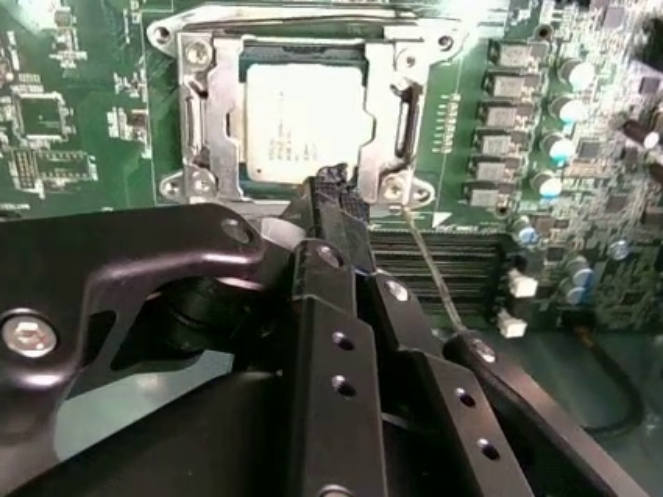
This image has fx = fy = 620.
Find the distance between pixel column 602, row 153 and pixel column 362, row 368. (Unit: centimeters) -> Best guess: 17.7 cm.
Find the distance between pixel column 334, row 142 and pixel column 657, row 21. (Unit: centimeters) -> Best guess: 11.2 cm.
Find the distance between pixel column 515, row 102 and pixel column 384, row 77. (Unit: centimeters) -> Best guess: 4.9 cm.
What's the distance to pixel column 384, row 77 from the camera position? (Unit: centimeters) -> I'd estimate 20.5 cm.
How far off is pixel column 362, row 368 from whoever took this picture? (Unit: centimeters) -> It's 9.3 cm away.
